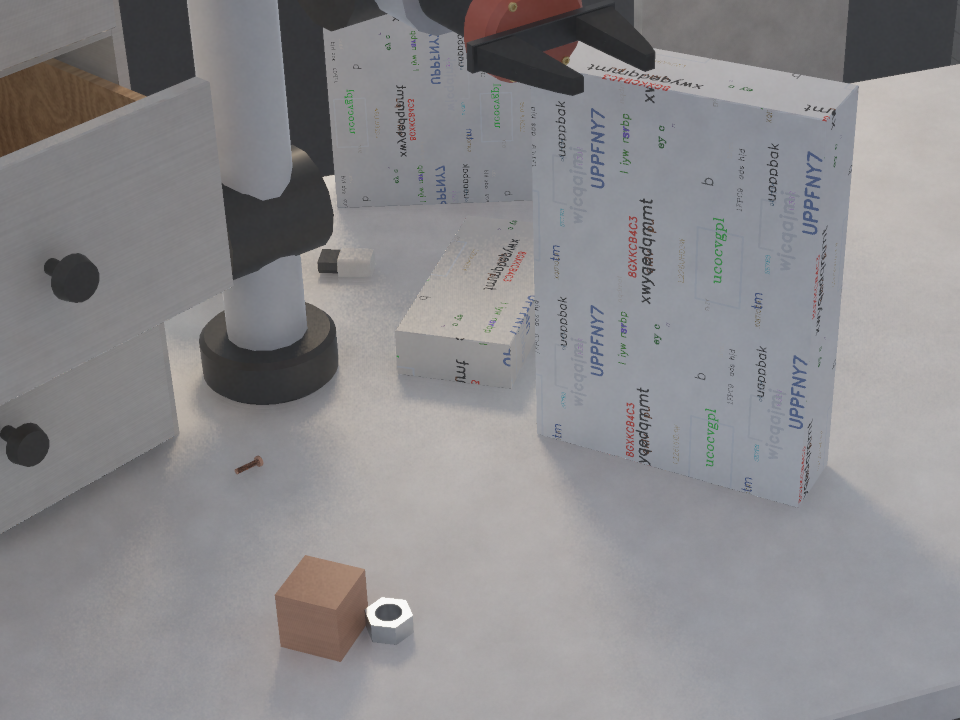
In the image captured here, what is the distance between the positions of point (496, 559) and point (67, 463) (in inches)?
11.34

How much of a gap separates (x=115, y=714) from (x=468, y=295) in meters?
0.447

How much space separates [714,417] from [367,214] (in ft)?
1.536

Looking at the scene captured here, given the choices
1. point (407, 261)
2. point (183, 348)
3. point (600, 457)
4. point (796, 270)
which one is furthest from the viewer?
point (407, 261)

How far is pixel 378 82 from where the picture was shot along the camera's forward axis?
4.998ft

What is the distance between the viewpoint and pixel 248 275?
51.00 inches

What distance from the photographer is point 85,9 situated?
1.105m

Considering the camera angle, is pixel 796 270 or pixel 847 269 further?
pixel 847 269

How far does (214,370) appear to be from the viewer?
133.0 cm

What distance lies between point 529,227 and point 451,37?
6.74 inches

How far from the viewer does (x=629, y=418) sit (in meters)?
1.243

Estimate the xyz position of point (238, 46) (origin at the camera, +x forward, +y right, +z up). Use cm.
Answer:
(120.5, -15.5, 20.1)

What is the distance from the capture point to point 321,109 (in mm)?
3799

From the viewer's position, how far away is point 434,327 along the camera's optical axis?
1.343 m

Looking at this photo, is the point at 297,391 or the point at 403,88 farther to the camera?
the point at 403,88

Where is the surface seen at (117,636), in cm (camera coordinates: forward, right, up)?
(112.4, -21.7, -16.6)

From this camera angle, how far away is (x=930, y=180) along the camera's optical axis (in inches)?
62.74

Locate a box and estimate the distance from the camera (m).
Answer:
[692, 266], 1.158 m
